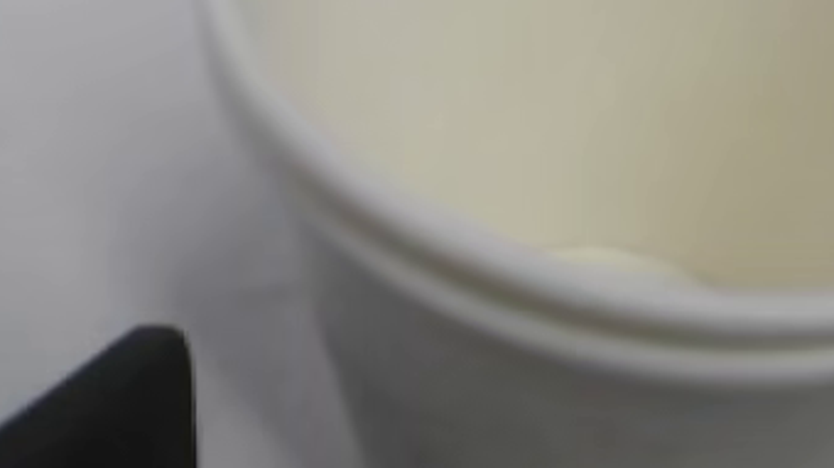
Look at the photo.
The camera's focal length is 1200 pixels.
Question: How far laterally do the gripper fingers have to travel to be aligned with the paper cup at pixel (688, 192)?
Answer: right: 1.1 cm

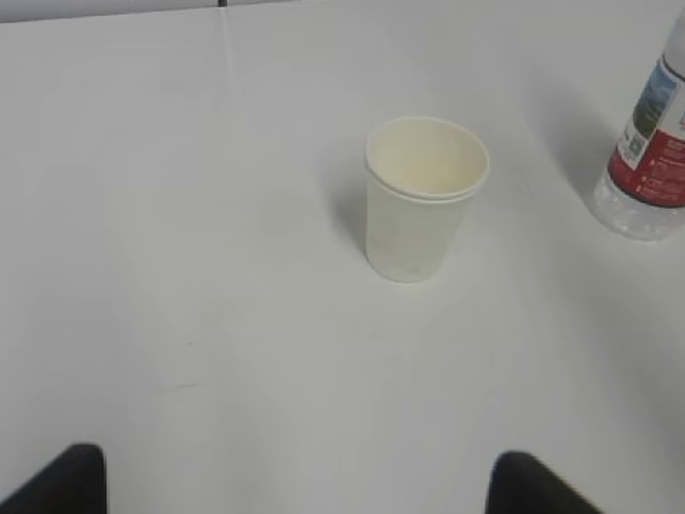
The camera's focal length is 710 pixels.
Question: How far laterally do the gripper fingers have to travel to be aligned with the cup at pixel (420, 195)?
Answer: right: 6.6 cm

